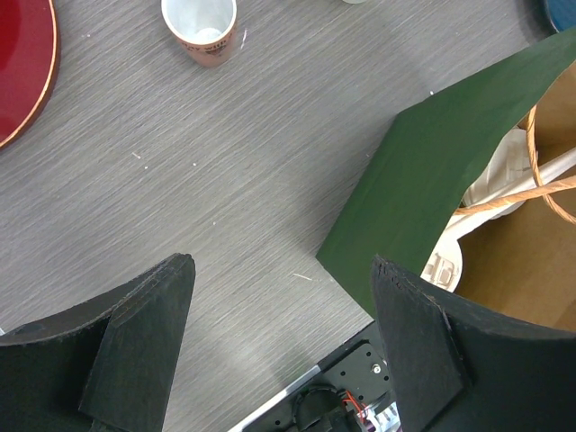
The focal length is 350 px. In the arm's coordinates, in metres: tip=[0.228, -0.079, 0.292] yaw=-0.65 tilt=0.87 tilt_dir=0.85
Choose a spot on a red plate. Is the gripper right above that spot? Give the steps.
Red plate: at (29, 31)
Where the gripper would land: (265, 230)
Offset right in the image ≈ -0.261 m
Offset up in the image ≈ 0.224 m
Image right, in the arm's axes = (cos(yaw), sin(yaw)) = (cos(-0.65), sin(-0.65)) = (0.796, -0.605)
Image up, in the arm's axes = (-sin(yaw), cos(yaw)) = (0.605, 0.796)
Move = offset right × image right + offset up × image up = -0.261 × (0.796, -0.605) + 0.224 × (0.605, 0.796) = (-0.072, 0.336) m
Target = tip + move = (0.228, -0.079) + (-0.072, 0.336) = (0.156, 0.257) m
Distance to move = √((-0.072)² + 0.336²) = 0.344 m
Lined up (within 0.02 m)? 0.344 ≥ 0.02, so no
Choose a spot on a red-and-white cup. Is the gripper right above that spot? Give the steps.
Red-and-white cup: at (202, 24)
Where the gripper would land: (265, 230)
Offset right in the image ≈ -0.070 m
Offset up in the image ≈ 0.234 m
Image right, in the arm's axes = (cos(yaw), sin(yaw)) = (cos(-0.65), sin(-0.65)) = (0.796, -0.605)
Image up, in the arm's axes = (-sin(yaw), cos(yaw)) = (0.605, 0.796)
Move = offset right × image right + offset up × image up = -0.070 × (0.796, -0.605) + 0.234 × (0.605, 0.796) = (0.086, 0.229) m
Target = tip + move = (0.228, -0.079) + (0.086, 0.229) = (0.314, 0.150) m
Distance to move = √(0.086² + 0.229²) = 0.245 m
Lined up (within 0.02 m)? 0.245 ≥ 0.02, so no
